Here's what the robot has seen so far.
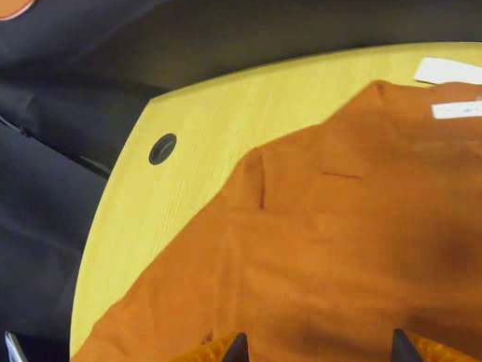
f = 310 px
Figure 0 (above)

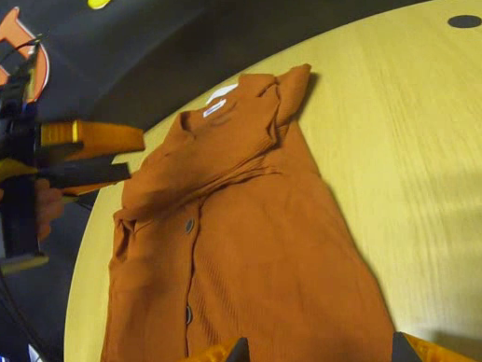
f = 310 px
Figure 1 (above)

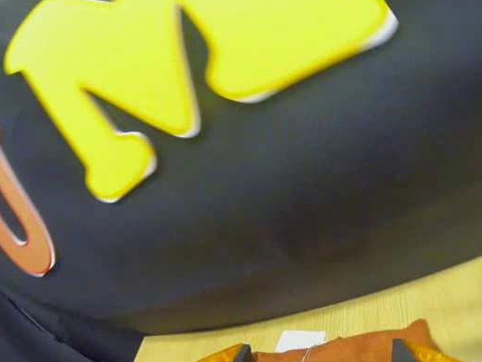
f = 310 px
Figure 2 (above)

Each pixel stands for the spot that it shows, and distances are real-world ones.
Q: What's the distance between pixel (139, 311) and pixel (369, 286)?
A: It's about 41.4 cm.
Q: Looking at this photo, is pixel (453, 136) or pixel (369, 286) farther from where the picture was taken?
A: Pixel (369, 286) sits farther back.
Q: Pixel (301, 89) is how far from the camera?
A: I'd say 20.7 cm.
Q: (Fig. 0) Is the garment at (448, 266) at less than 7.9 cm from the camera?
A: No.
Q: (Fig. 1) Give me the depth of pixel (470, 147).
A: Approximately 20.2 cm.
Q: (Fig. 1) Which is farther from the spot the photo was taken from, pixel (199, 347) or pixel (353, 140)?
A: I'd go with pixel (353, 140).
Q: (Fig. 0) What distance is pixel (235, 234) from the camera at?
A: Approximately 26.9 cm.
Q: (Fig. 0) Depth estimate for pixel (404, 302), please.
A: 15.4 cm or so.
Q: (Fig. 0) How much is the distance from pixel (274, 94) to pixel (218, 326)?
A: About 30.2 cm apart.
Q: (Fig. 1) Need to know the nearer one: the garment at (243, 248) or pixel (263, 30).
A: The garment at (243, 248), it seems.
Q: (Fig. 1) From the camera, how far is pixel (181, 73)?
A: I'd say 61.6 cm.
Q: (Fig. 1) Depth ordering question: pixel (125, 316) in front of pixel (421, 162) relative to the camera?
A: No.
